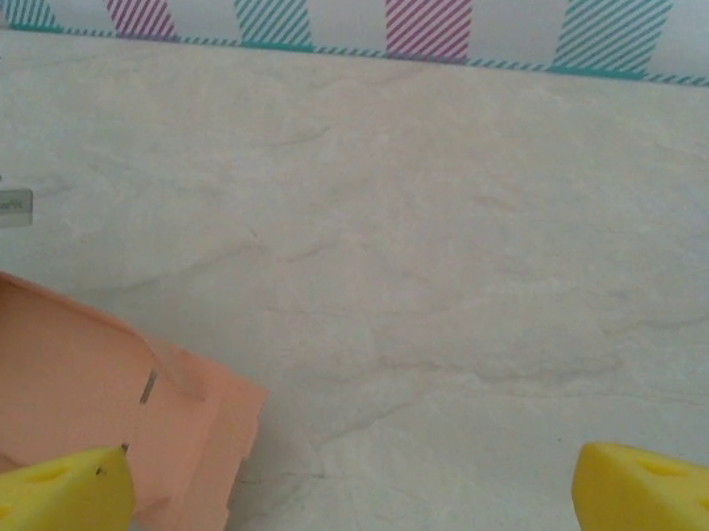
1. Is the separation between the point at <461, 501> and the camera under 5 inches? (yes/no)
no
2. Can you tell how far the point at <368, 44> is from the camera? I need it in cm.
roughly 57.4 centimeters
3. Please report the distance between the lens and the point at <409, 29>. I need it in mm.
roughly 549 millimeters
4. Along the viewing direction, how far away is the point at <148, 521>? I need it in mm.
roughly 280 millimeters
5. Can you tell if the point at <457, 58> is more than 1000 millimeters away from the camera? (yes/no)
no
